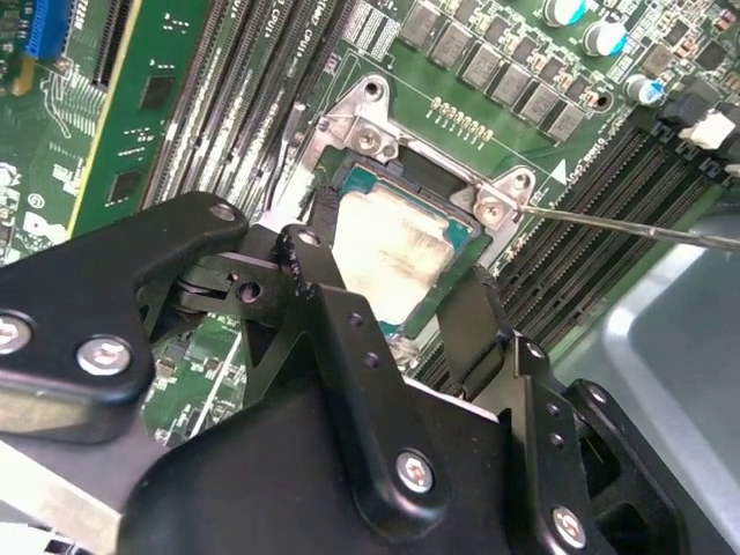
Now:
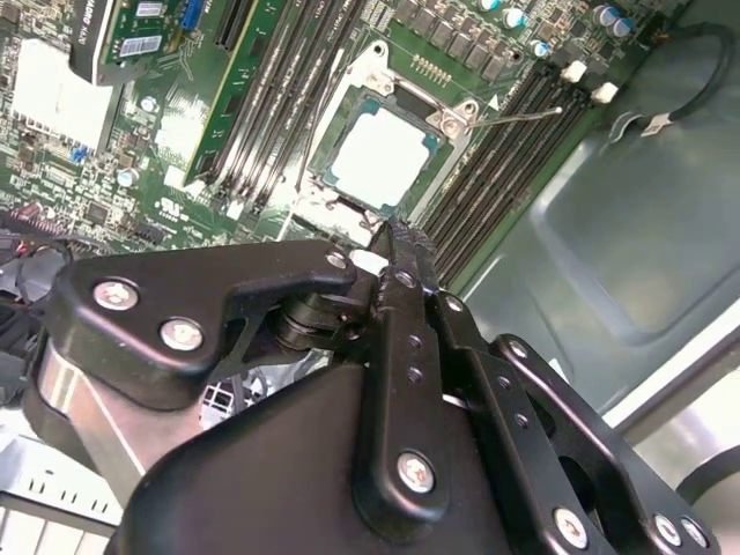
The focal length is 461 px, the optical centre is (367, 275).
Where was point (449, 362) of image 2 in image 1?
on the gripper
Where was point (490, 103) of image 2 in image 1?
[554, 173]
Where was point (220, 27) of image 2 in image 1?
[98, 54]
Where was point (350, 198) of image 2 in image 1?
hidden
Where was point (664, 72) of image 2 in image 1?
out of view
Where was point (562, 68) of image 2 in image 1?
[688, 126]
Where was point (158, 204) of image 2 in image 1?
hidden
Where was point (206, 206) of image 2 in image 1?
hidden
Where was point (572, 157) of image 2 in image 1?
[674, 252]
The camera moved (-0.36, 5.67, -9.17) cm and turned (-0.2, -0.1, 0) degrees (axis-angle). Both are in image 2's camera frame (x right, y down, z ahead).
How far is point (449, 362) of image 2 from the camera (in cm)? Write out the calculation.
Match in image 1: it moves with the camera, so can't triangulate
Depth by eye ≈ 10.7 cm
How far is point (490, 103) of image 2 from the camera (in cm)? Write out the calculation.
Match in image 1: (554, 173)
Lens distortion: small
Corrected for the turn = (554, 173) rotated by (0.2, 0.1, 0) degrees = (555, 171)
Parallax in y = 171 - 103 = 68 px
Pixels from centre = 171 - 275 = -104 px
Depth = (focal length * move down - pixels from centre * move ahead) / parallax = (461 * 5.67 - (-104) * (-9.17)) / 68 = (2613.87 - 953.68) / 68 = 1660.19 / 68 = 24.4 cm
